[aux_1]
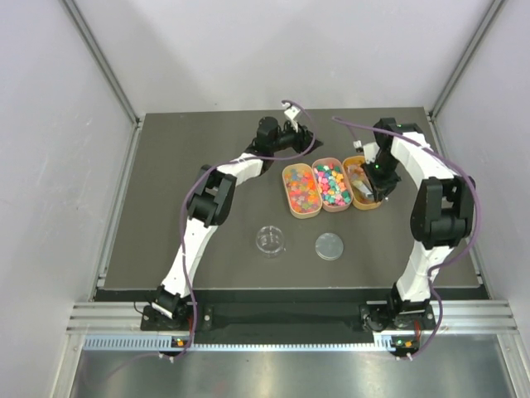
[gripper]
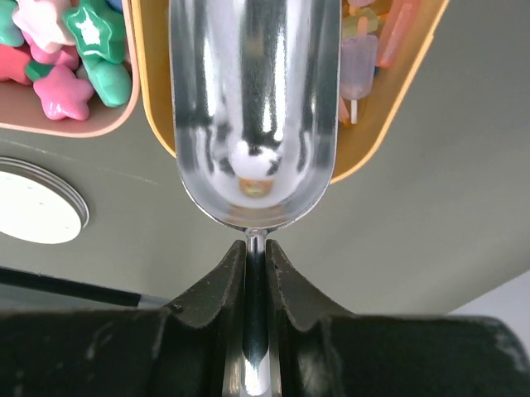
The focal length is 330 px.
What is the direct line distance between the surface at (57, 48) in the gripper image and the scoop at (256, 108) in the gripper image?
9.7 cm
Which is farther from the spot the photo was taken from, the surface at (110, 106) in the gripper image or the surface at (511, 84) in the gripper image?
The surface at (511, 84) in the gripper image
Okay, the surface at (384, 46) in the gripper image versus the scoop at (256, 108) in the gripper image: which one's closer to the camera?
The scoop at (256, 108) in the gripper image
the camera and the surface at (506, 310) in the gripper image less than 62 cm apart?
Yes
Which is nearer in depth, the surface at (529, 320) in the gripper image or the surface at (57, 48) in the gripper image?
The surface at (57, 48) in the gripper image
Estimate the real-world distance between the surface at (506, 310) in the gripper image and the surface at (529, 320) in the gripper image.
1.8 cm
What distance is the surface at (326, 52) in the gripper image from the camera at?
9.5 cm
